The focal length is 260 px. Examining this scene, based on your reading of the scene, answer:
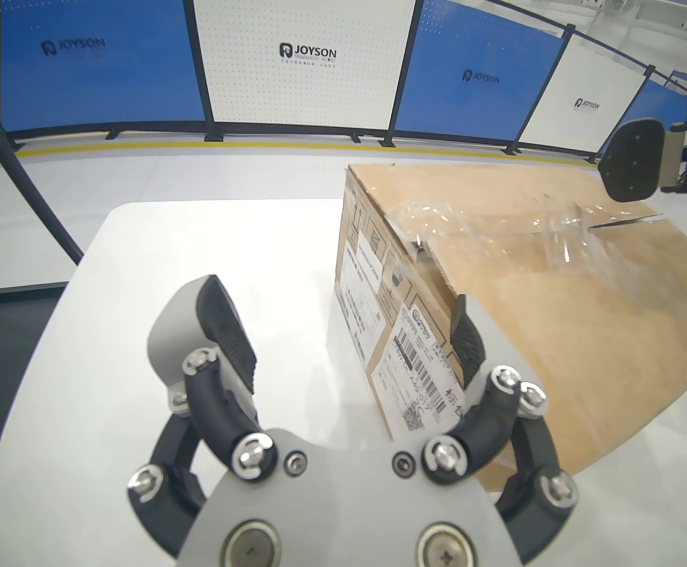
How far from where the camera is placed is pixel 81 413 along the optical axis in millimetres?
211

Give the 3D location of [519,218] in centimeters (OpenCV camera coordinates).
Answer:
(12.5, -4.8, 18.5)

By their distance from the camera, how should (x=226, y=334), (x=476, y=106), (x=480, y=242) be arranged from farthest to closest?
1. (x=476, y=106)
2. (x=480, y=242)
3. (x=226, y=334)

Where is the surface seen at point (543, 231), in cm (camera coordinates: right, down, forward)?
(14.0, -3.8, 18.1)

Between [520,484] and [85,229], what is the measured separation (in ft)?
5.897

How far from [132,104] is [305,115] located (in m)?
1.238

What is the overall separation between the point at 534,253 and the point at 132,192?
1949 millimetres

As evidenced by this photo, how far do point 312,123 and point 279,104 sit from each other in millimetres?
289

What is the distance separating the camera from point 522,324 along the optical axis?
0.409 feet

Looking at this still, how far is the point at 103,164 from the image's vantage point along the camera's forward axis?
5.178 feet

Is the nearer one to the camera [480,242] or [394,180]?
[480,242]

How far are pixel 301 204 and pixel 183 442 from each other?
43.3 centimetres

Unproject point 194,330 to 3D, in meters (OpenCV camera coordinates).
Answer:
(-0.050, 0.015, 0.082)

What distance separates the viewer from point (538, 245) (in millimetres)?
170

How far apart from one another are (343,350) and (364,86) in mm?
2401

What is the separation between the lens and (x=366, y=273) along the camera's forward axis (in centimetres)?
21.7

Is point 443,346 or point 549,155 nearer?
point 443,346

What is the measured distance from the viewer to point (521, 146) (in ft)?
9.087

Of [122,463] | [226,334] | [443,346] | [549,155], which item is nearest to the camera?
[226,334]

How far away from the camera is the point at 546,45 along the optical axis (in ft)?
6.592

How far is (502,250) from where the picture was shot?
159 millimetres

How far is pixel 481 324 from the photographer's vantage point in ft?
0.325

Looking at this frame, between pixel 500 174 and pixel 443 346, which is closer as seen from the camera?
pixel 443 346
